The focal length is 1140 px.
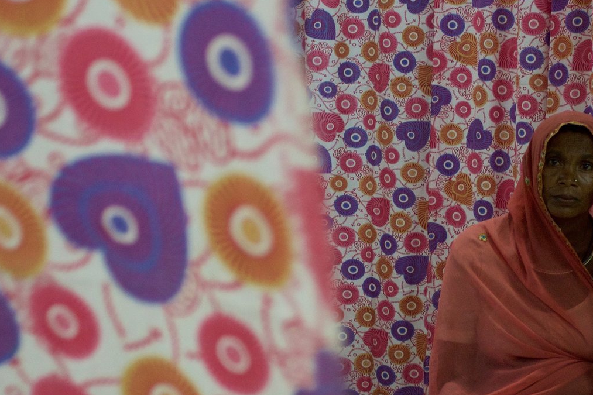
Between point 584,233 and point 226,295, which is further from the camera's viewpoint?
point 584,233

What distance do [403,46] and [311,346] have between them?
293cm

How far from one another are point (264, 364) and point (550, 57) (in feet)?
8.90

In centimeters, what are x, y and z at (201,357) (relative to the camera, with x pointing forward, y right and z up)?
(79, -7, -11)

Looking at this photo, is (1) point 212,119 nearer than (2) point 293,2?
Yes

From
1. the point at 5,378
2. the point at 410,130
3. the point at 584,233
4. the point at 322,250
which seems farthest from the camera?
the point at 410,130

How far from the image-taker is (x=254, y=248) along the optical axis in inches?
29.8

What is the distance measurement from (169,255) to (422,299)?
2.86m

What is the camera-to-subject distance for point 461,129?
11.3 ft

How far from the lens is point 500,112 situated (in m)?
3.41

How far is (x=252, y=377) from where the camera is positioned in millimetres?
770

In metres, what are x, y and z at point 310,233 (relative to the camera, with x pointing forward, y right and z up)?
(0.74, 0.01, -0.02)

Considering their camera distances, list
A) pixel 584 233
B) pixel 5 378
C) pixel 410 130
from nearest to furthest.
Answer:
1. pixel 5 378
2. pixel 584 233
3. pixel 410 130

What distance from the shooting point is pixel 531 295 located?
2643 millimetres

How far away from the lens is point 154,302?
2.64ft

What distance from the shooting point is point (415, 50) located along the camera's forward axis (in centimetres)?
359

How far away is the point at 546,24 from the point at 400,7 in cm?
49

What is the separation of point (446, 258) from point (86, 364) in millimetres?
2502

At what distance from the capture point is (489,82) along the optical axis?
134 inches

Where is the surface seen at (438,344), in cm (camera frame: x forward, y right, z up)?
(273, 34, -36)

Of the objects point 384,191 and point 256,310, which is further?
point 384,191

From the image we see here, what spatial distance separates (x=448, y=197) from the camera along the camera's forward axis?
11.4ft

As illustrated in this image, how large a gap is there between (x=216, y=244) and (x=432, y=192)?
2776 mm
